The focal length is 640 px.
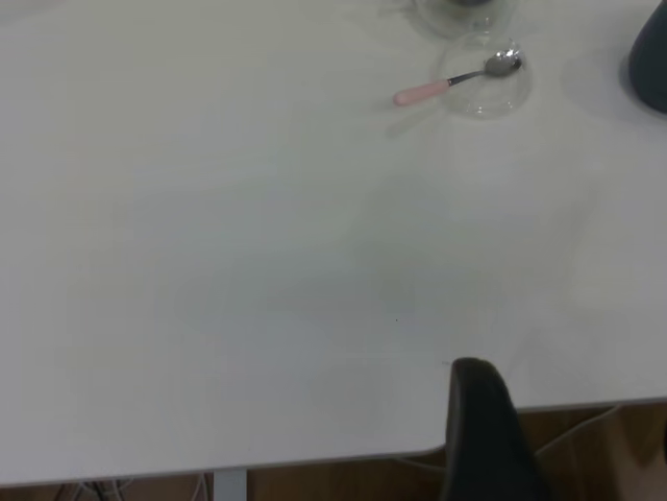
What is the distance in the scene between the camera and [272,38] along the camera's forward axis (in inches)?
23.90

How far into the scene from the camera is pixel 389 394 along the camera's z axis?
17.93 inches

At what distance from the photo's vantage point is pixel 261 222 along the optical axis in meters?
0.519

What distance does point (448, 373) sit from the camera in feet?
1.512

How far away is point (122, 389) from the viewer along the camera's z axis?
46.0 cm

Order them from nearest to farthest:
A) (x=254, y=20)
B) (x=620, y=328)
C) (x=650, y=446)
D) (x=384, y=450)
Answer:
(x=384, y=450) → (x=620, y=328) → (x=254, y=20) → (x=650, y=446)

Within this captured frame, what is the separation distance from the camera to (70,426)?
0.449 m

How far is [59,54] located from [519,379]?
1.629 ft

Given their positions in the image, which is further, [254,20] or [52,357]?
[254,20]

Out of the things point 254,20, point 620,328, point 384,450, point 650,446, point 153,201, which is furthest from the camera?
point 650,446

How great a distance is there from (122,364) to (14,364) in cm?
7.9

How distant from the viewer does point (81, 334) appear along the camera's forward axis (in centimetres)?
47.8

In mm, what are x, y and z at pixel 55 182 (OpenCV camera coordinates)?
(-238, -63, 537)

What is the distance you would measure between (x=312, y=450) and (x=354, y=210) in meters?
0.193

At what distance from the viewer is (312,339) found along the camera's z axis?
47.4 cm

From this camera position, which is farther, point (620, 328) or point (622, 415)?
point (622, 415)

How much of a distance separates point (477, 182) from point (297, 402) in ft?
0.770

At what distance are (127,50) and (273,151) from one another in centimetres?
18.1

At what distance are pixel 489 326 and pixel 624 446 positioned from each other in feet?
2.910

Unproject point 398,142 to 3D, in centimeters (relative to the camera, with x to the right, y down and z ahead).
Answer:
(5.0, -10.0, 55.3)

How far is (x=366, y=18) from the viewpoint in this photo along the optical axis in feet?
2.027

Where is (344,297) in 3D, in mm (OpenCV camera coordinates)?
(3, 31, 488)

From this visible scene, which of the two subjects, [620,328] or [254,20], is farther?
[254,20]
